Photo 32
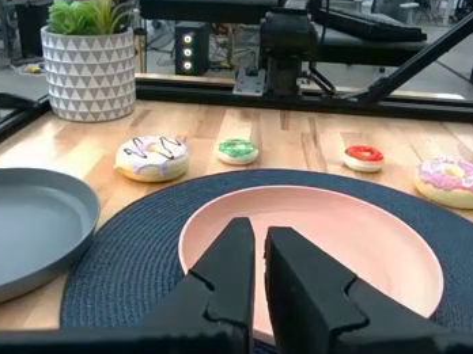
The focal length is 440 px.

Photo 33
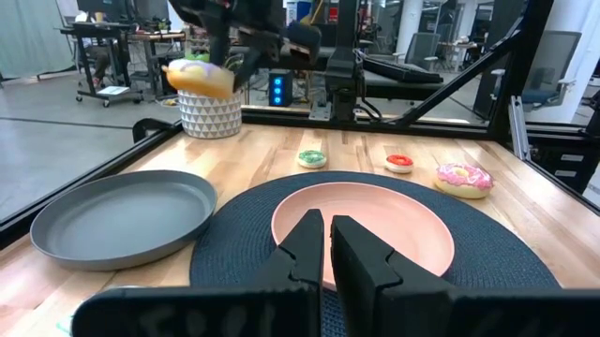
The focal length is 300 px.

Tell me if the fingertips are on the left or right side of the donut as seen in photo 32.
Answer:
left
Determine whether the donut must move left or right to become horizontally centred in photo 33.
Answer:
left
